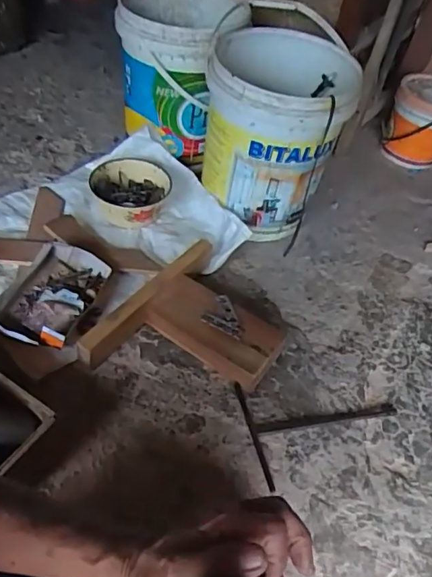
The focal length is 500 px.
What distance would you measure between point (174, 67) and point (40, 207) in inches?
16.63

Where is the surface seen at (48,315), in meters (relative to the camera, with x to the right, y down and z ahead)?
(-0.306, 0.050, 0.900)

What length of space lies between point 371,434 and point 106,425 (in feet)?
1.52

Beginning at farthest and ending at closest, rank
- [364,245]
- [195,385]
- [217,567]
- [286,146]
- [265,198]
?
[364,245]
[265,198]
[286,146]
[195,385]
[217,567]

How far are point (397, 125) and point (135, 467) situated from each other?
3.833ft

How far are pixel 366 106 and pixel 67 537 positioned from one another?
51.70 inches

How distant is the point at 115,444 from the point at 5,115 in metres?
1.01

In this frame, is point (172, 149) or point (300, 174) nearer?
point (300, 174)

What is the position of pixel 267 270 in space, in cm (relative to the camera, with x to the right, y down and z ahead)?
(11.4, -4.0, 113.1)

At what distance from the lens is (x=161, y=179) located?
3.801 feet

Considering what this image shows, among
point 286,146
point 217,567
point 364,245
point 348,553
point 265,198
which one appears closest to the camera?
point 217,567

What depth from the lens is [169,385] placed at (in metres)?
0.89

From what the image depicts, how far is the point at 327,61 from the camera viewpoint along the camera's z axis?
1074 mm

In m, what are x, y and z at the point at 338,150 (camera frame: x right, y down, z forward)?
(0.342, -0.384, 1.437)

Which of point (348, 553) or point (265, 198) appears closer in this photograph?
point (348, 553)

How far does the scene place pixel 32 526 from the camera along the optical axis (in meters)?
0.38

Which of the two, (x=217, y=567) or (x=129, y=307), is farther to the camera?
(x=129, y=307)

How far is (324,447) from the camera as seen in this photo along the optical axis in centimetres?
85.0

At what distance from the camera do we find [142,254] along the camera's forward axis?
1.09 m

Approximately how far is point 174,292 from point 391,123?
2.942 ft

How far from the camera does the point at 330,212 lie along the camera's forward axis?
129.9 centimetres

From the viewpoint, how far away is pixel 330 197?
133.1 centimetres

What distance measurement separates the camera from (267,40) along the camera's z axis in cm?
108.2
